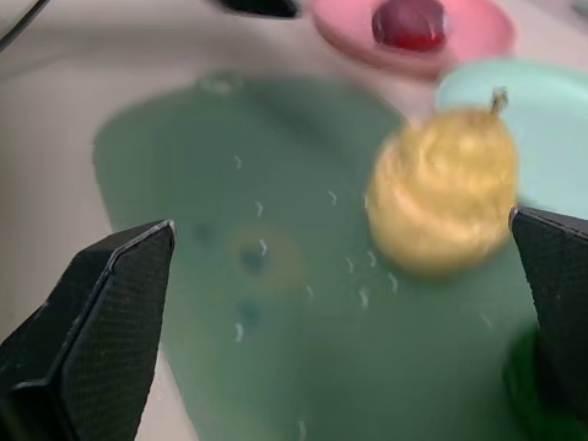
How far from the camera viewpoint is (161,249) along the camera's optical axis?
0.093m

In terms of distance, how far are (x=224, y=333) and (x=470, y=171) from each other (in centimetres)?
12.6

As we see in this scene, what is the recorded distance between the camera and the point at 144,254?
0.083m

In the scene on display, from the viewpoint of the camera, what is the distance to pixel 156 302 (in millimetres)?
90

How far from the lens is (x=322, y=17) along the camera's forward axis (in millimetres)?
429

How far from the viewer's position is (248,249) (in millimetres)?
246

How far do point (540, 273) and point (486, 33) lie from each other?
423 mm

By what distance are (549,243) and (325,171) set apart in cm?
21.1

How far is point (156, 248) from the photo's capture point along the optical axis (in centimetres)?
9.1

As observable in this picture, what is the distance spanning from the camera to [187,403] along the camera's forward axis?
192mm

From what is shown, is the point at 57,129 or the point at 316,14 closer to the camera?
the point at 57,129

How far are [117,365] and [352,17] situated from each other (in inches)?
17.66

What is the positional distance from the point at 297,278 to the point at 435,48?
0.879 feet

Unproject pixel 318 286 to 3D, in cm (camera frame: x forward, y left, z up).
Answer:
(23.5, -1.2, -3.2)

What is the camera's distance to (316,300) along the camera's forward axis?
230 mm

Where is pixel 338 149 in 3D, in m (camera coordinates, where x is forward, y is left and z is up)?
(0.310, -0.028, 0.046)

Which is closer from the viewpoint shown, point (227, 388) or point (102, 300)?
point (102, 300)

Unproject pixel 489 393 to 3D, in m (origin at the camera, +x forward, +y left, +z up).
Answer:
(0.206, -0.082, -0.073)

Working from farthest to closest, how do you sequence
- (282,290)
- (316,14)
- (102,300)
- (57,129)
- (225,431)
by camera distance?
(316,14)
(57,129)
(282,290)
(225,431)
(102,300)

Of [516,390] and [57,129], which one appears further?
[57,129]

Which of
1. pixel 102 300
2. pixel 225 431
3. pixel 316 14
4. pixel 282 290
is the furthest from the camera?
pixel 316 14

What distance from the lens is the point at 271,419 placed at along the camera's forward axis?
0.190 meters

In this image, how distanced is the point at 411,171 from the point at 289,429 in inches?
4.55
